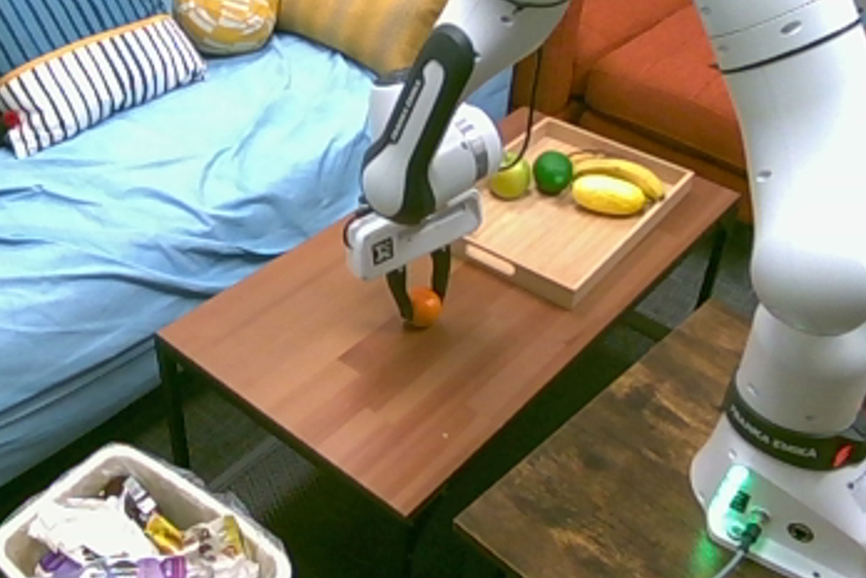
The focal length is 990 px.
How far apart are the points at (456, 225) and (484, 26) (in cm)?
39.6
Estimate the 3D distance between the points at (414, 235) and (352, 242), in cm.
8.7
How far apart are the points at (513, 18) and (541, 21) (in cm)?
2.9
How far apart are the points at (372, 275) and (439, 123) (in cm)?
30.4
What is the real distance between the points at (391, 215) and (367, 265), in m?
0.162
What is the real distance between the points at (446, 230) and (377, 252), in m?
0.109
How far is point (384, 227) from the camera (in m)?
1.239
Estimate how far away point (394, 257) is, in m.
1.267
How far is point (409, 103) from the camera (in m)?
1.029
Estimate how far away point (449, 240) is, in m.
1.307
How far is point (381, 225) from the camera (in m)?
1.237
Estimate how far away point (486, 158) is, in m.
1.128
